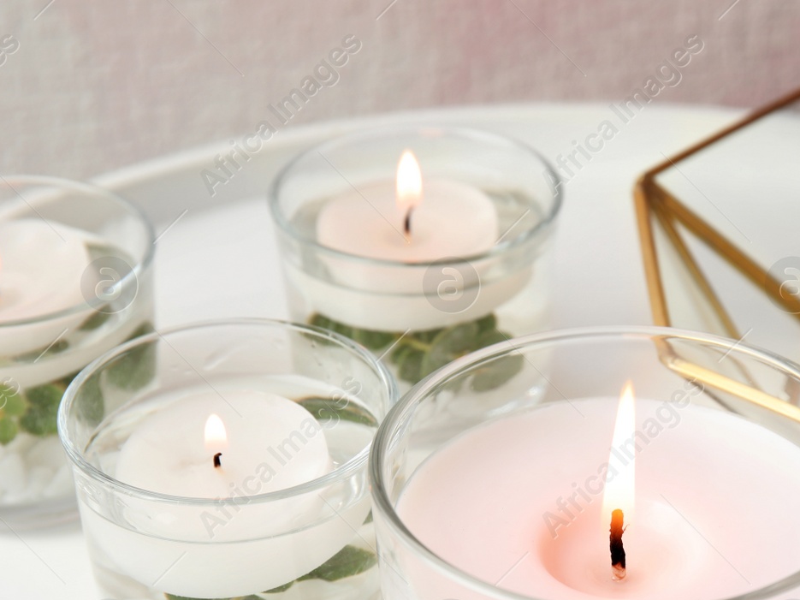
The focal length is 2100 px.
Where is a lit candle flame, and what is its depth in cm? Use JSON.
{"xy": [620, 479], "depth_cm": 43.6}
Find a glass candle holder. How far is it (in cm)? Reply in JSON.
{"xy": [627, 595], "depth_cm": 42.5}
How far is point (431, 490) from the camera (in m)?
0.444
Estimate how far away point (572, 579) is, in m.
0.428
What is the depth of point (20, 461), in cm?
52.8
